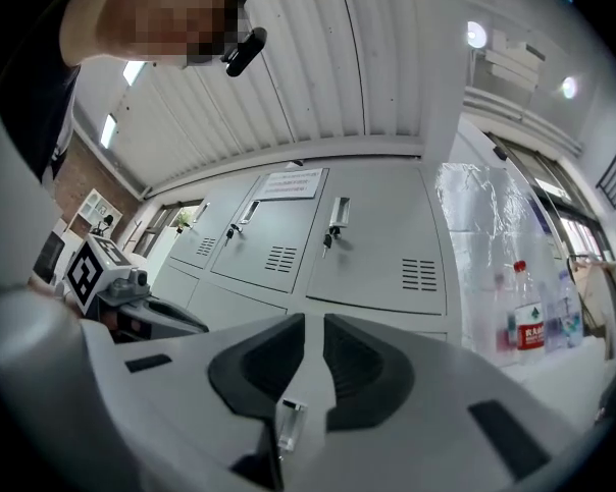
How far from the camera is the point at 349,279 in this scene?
0.285 meters

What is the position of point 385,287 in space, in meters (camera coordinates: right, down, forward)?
(0.140, 0.077, 0.259)

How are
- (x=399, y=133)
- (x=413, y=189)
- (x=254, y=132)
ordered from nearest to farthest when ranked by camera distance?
(x=413, y=189) → (x=399, y=133) → (x=254, y=132)

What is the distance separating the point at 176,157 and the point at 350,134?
277.0cm

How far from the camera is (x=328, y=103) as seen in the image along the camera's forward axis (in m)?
1.048

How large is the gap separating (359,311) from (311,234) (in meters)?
0.199

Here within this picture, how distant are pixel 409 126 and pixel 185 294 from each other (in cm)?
184.6

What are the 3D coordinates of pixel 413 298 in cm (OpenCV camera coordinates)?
(18.5, 9.5, 23.3)

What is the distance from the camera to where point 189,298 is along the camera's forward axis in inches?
14.38

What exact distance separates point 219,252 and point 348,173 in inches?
18.16

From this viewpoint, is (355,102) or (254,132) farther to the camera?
(254,132)

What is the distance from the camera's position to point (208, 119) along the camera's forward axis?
1.346 metres

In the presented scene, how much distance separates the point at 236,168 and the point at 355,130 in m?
1.455

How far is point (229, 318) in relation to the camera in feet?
1.005

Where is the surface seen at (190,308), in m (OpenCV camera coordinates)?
(-0.321, 0.170, 0.348)

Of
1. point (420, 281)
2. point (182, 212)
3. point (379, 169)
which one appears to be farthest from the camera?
point (182, 212)

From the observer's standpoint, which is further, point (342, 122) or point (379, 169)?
point (342, 122)

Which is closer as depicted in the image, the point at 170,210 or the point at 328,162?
the point at 328,162

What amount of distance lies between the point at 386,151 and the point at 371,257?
1.298 meters

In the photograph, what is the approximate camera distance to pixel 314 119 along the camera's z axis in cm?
121.4

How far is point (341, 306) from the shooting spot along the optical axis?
0.867 ft

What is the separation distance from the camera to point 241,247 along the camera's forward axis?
1.344ft

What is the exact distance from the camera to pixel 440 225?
282mm
